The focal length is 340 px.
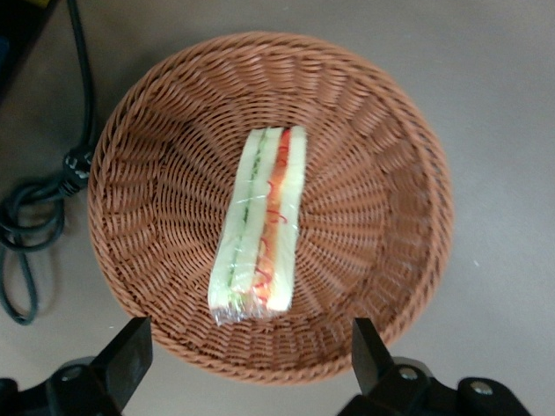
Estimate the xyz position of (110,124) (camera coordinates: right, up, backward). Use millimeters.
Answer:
(-130, 65, -265)

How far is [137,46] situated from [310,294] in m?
0.275

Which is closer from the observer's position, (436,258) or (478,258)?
(436,258)

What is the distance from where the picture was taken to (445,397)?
98mm

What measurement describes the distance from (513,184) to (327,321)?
20.7 cm

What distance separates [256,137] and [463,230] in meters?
0.207

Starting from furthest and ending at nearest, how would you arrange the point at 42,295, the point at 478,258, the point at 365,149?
the point at 42,295 → the point at 478,258 → the point at 365,149

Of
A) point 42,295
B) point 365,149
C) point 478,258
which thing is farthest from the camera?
point 42,295

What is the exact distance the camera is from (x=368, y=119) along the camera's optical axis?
26.8cm

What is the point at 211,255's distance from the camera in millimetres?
328

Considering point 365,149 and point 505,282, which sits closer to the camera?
point 365,149

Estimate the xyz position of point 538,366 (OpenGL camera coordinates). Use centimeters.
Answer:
(26.2, -15.9, -33.6)

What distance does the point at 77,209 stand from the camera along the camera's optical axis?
0.343m

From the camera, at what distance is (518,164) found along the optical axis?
29.5 centimetres

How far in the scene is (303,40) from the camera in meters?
0.241

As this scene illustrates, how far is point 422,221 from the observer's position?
0.882 ft

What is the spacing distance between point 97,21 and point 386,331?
0.364m

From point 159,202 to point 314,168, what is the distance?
14.7 centimetres

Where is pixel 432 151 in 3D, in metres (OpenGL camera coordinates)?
(0.112, 0.041, -0.246)

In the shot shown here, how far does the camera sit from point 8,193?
1.130 feet

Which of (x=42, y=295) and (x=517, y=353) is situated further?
(x=42, y=295)

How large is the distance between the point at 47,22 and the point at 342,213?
12.20 inches

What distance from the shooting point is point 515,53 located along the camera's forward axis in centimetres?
27.6
